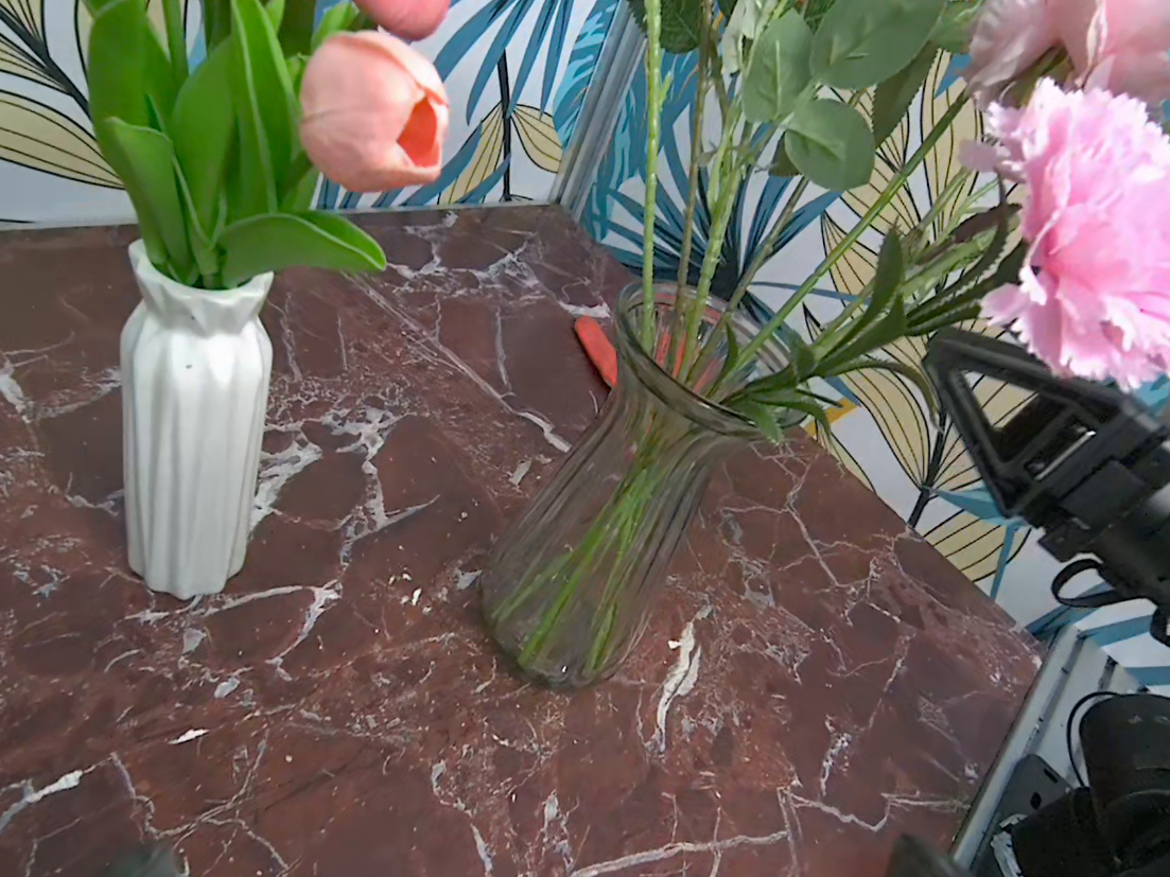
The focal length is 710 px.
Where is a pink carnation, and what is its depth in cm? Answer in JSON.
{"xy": [1114, 303], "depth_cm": 15.7}
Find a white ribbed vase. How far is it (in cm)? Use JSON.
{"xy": [194, 339], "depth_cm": 29.0}
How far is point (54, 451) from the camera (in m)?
0.421
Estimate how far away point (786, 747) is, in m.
0.469
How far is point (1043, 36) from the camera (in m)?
0.268
